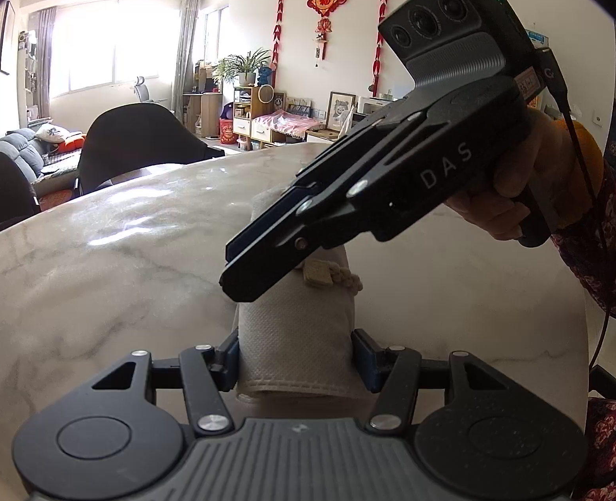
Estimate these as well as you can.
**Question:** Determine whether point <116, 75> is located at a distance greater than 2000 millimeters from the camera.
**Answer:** Yes.

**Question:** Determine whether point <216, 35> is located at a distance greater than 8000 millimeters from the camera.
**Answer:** No.

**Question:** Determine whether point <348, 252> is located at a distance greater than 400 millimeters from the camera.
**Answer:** No.

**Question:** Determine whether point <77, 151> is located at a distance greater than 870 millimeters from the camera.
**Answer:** Yes.

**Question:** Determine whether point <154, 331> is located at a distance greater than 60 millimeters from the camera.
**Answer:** Yes.

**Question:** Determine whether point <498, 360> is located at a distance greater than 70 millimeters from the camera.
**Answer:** Yes.

